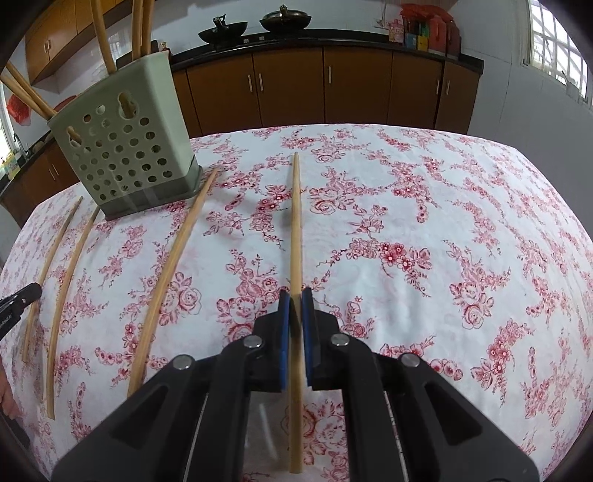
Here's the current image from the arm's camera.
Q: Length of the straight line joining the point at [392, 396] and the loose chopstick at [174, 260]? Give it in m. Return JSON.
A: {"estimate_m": 0.155}
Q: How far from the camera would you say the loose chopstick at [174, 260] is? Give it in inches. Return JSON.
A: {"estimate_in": 5.8}
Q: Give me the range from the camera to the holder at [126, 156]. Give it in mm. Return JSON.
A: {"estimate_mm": 150}
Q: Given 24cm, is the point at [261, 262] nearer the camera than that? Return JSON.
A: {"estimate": true}
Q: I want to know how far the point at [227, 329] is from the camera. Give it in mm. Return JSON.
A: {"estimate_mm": 118}
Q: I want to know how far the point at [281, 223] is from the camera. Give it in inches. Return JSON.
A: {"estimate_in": 6.6}
